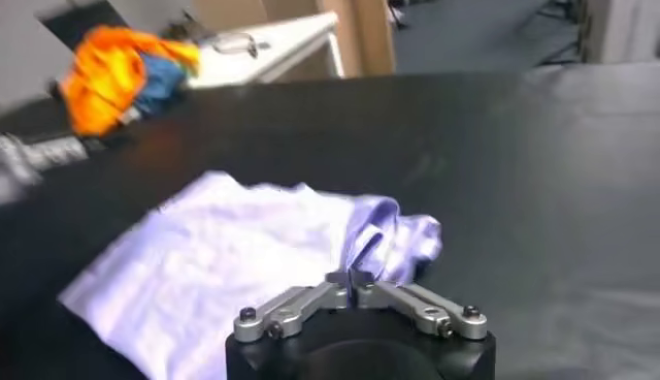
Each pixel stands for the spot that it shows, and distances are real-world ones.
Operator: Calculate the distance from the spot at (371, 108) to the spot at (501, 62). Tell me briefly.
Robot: Approximately 8.2 feet.
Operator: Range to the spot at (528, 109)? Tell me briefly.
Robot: I'd say 1.3 feet.
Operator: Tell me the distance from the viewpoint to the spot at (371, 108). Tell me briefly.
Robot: 1.7 feet.
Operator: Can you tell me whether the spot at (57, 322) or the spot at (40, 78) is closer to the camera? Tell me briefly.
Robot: Closer: the spot at (57, 322)
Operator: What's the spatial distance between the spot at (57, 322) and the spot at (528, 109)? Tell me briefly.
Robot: That's roughly 1.8 feet.
